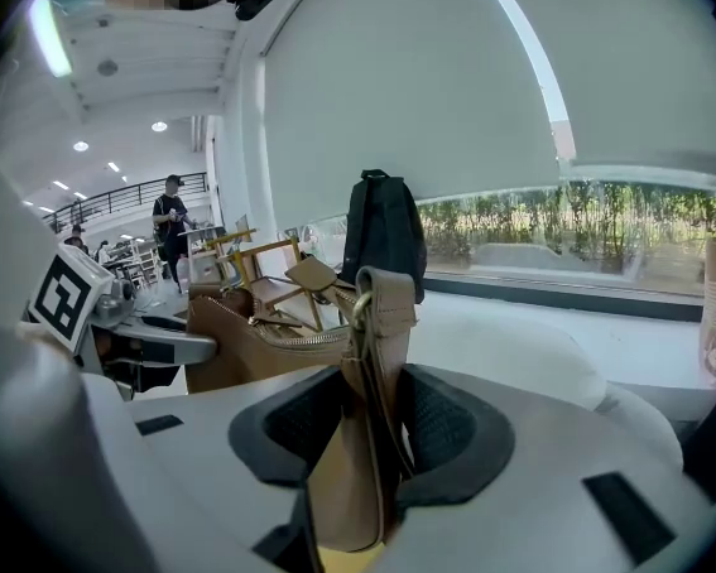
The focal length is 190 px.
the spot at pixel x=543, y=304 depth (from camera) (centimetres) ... 43
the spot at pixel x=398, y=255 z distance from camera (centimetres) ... 57
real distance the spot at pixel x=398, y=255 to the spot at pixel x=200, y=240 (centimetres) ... 293
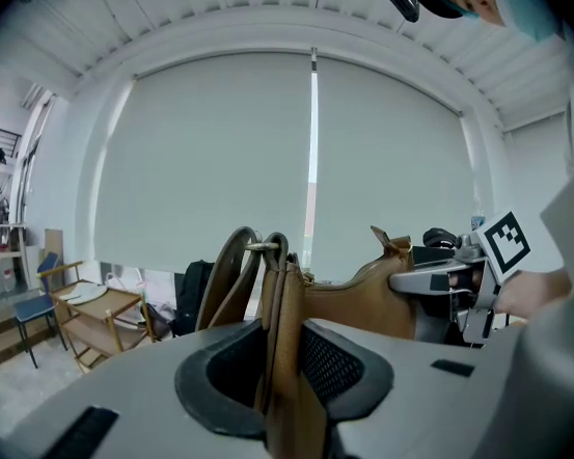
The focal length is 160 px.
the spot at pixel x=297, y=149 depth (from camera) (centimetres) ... 92
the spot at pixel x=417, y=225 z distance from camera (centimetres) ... 97
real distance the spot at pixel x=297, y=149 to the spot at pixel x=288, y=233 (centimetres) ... 53
